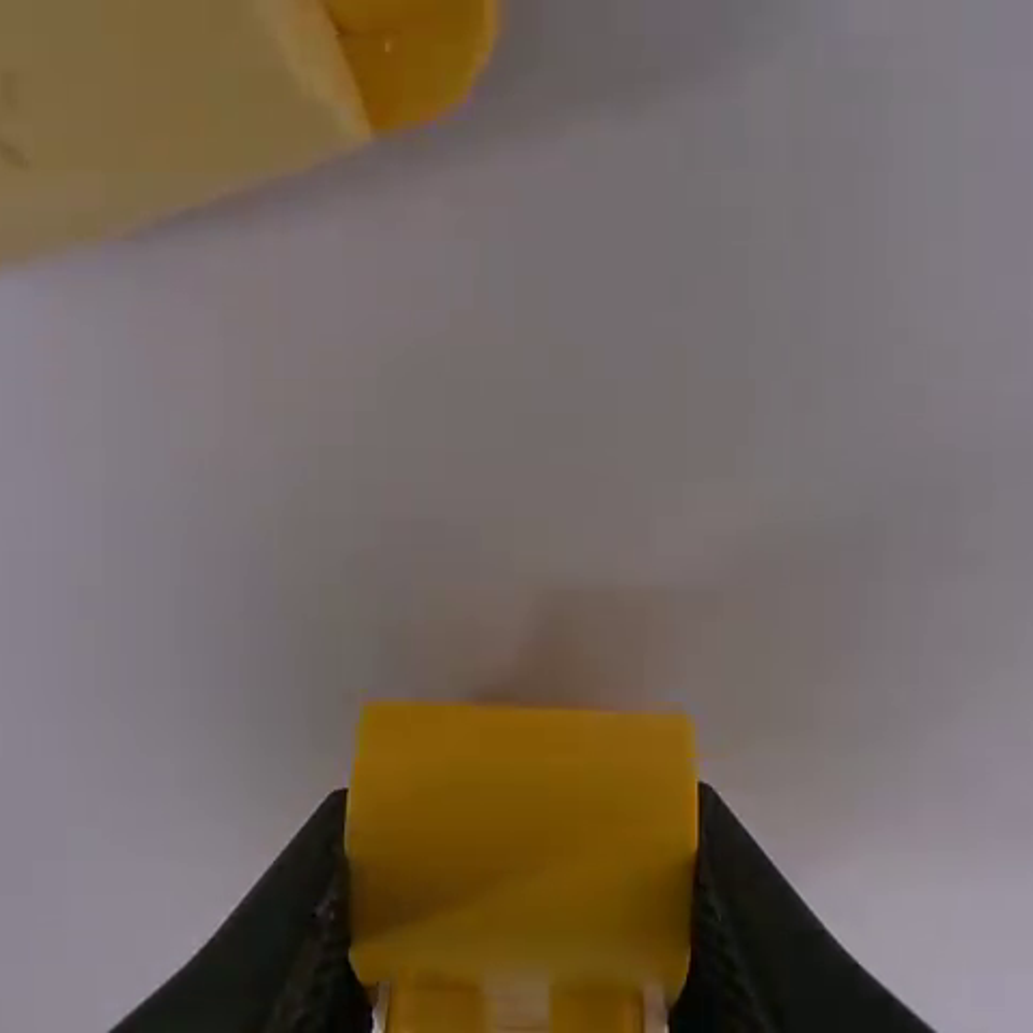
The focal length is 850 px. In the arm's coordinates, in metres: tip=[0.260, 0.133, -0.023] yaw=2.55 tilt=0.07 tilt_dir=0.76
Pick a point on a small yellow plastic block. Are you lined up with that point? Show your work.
Small yellow plastic block: pixel (524, 829)
Going straight down, the gripper lands at: (523, 835)
Offset right in the image ≈ 0.000 m
Offset up in the image ≈ 0.014 m
Image right, in the arm's axes = (cos(yaw), sin(yaw)) = (cos(2.55), sin(2.55)) = (-0.830, 0.558)
Image up, in the arm's axes = (-sin(yaw), cos(yaw)) = (-0.558, -0.830)
Move = offset right × image right + offset up × image up = 0.000 × (-0.830, 0.558) + 0.014 × (-0.558, -0.830) = (-0.008, -0.012) m
New position = tip + move = (0.260, 0.133) + (-0.008, -0.012) = (0.252, 0.121) m
Distance to move = √((-0.008)² + (-0.012)²) = 0.014 m
Lined up (within 0.02 m)? 0.014 < 0.02, so yes
